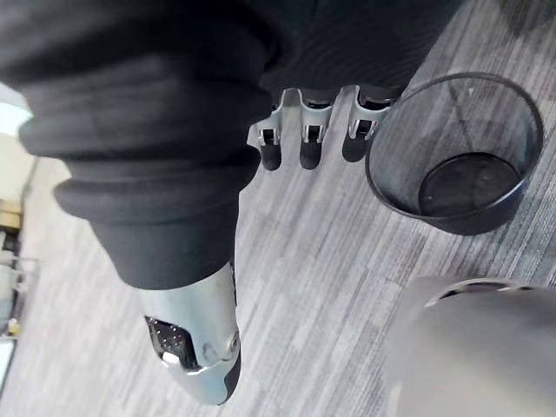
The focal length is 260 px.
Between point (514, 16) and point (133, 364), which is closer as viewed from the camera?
point (514, 16)

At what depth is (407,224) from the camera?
0.60m

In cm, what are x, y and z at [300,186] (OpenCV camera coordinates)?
(9.1, -10.2, 83.7)

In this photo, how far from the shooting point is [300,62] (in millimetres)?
79

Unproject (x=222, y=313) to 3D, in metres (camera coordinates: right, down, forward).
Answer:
(-0.016, 0.031, 0.085)

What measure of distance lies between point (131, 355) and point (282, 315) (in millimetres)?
930

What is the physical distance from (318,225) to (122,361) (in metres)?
1.22

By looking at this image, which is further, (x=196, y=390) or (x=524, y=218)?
(x=524, y=218)

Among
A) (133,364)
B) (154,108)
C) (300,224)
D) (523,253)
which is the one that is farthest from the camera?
(133,364)

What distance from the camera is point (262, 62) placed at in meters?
0.06

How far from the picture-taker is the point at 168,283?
0.236 feet

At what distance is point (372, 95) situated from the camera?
115 mm

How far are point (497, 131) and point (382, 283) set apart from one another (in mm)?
364

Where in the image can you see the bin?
(452, 166)

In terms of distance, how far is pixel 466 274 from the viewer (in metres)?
0.50

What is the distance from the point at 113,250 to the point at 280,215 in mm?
794

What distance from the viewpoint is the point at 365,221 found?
655mm

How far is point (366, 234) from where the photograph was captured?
0.65 meters
